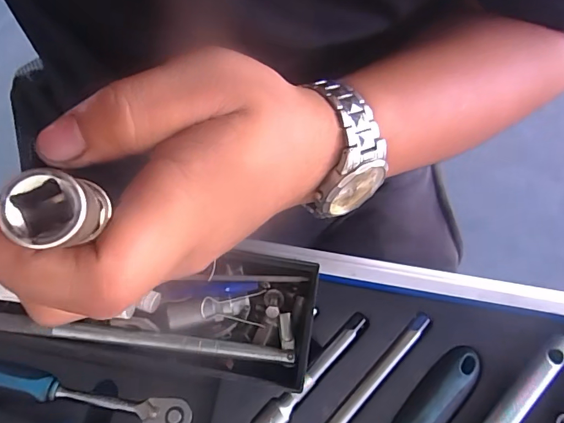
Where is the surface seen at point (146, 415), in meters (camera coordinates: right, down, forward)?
(-0.106, 0.158, 0.342)

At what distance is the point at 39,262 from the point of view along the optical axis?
11.2 cm

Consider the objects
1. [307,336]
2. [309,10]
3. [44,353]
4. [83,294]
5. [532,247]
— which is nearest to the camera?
[83,294]

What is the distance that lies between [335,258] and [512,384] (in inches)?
6.53

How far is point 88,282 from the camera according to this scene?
11.2 centimetres

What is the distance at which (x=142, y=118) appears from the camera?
0.427 feet

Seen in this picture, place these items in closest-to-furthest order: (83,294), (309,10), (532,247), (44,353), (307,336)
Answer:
1. (83,294)
2. (309,10)
3. (307,336)
4. (44,353)
5. (532,247)

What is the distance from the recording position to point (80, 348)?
36.4 centimetres

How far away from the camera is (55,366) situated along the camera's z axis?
360 millimetres

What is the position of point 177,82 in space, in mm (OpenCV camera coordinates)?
(-33, -41, 134)

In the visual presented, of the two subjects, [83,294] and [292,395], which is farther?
[292,395]

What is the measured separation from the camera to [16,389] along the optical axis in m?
0.351

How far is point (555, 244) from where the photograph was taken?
1311mm

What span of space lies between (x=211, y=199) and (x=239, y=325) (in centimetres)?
22.0

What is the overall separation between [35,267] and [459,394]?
0.328 meters

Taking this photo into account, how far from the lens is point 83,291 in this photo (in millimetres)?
112

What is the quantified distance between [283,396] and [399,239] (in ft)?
0.567

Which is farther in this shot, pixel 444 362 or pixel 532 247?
pixel 532 247

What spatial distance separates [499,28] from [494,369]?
0.257 meters

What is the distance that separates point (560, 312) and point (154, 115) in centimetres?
34.1

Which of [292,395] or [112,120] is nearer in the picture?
[112,120]

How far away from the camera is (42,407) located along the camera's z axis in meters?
0.344

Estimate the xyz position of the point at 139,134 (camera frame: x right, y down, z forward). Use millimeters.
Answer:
(-44, -24, 132)
